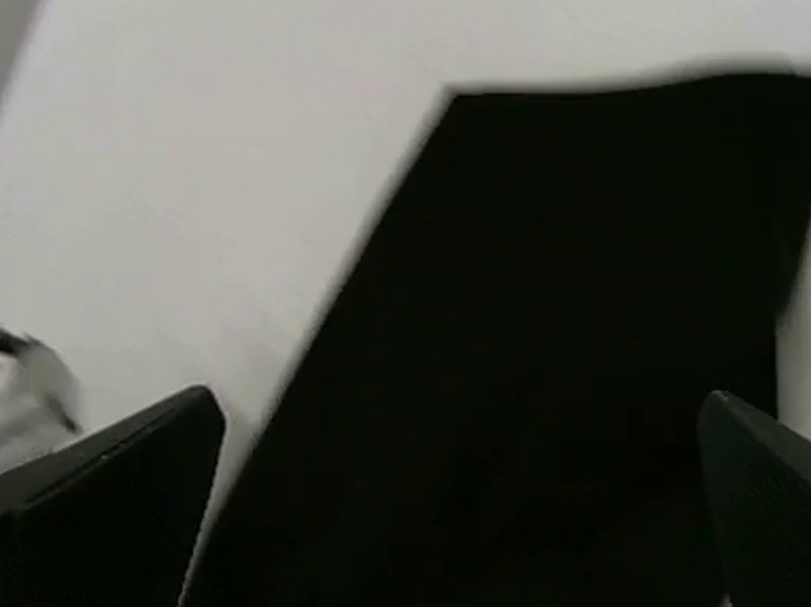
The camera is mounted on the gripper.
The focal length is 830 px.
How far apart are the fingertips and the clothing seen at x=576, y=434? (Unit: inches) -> around 6.8 in
